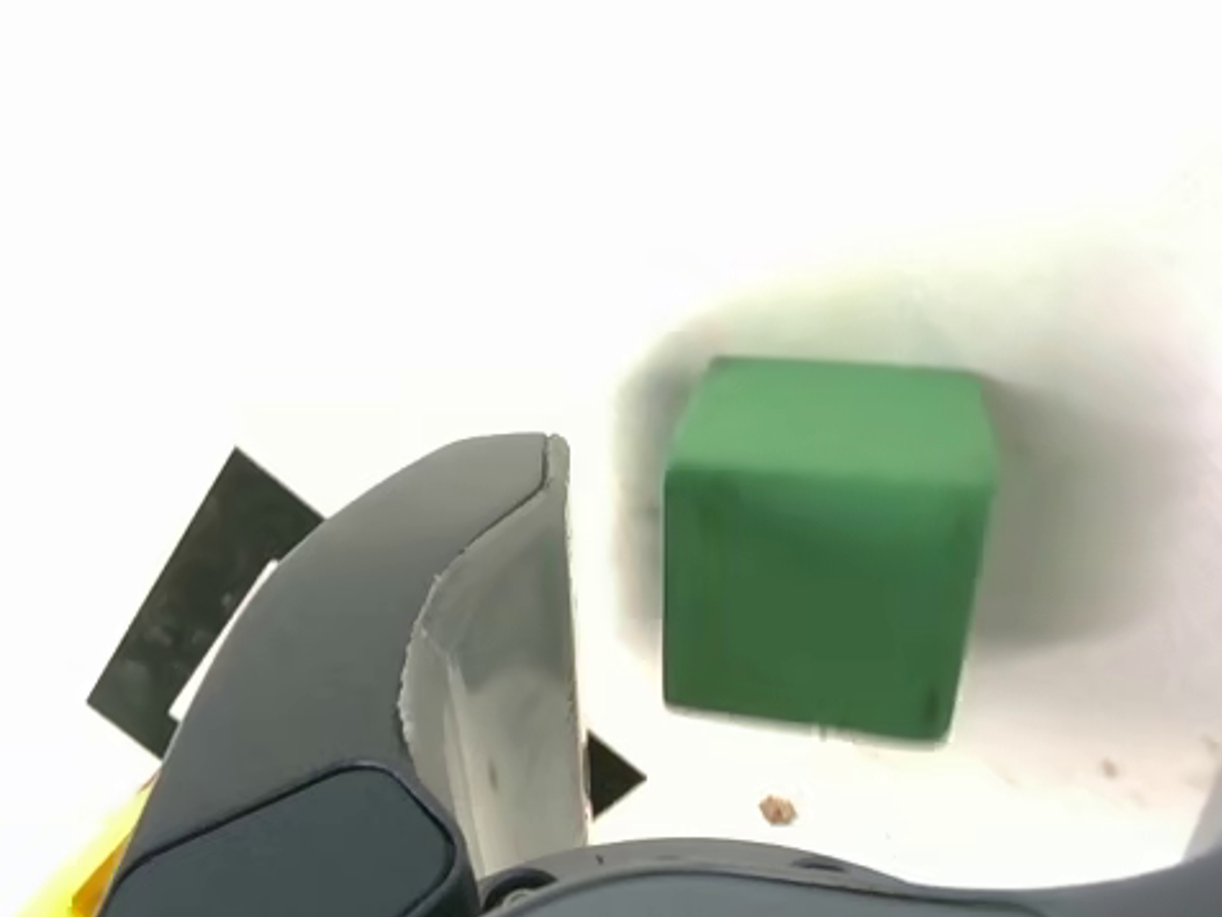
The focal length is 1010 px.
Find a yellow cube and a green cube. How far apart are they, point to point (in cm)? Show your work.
Yellow cube: at (65, 910), depth ≈ 14.8 cm
Green cube: at (827, 545), depth ≈ 12.6 cm
Offset across the image ≈ 12.0 cm
Depth offset = 14.8 - 12.6 = 2.2 cm
Distance = sqrt(offset across the image^2 + depth offset^2) = sqrt(12.0^2 + 2.2^2) = 12.2 cm
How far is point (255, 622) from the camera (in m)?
0.087
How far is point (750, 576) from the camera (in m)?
0.131
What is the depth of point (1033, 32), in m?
0.127
